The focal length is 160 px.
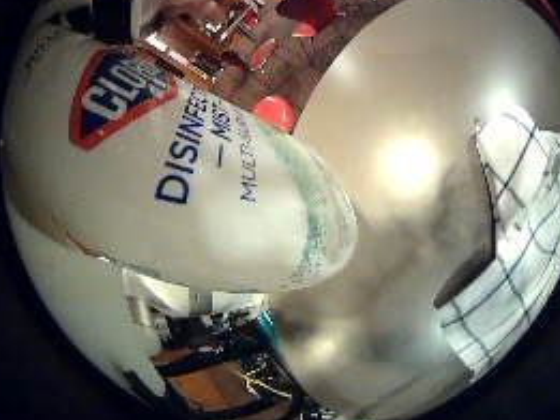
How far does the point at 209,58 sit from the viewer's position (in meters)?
2.623

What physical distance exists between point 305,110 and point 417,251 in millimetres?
281

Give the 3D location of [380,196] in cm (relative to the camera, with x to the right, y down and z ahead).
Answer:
(11.5, -0.9, 16.9)

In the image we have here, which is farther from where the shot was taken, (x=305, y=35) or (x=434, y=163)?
(x=305, y=35)

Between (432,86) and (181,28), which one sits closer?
(432,86)

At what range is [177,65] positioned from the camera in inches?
95.51

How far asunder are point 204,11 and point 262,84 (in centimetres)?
453.5

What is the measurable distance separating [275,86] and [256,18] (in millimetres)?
3283

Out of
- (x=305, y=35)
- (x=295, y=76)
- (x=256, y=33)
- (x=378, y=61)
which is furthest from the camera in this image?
(x=256, y=33)

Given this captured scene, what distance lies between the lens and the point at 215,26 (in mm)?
2730

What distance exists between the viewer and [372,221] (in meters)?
0.175

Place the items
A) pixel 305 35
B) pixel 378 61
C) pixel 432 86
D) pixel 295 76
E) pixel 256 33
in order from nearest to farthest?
pixel 432 86, pixel 378 61, pixel 305 35, pixel 295 76, pixel 256 33

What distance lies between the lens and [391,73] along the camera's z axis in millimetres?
146

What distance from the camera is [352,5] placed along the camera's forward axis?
0.787m

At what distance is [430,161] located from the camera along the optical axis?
0.423 feet

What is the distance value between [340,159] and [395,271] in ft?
0.511

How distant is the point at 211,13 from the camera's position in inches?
89.65

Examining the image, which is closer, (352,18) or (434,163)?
(434,163)

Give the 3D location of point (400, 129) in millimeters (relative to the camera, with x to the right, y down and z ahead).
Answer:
(150, -88, 150)

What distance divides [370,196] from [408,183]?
0.047 m

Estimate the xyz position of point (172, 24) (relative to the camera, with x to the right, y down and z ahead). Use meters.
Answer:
(-3.276, -4.470, 1.904)

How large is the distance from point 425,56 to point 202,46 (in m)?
5.055

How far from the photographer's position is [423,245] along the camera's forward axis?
5.32 inches
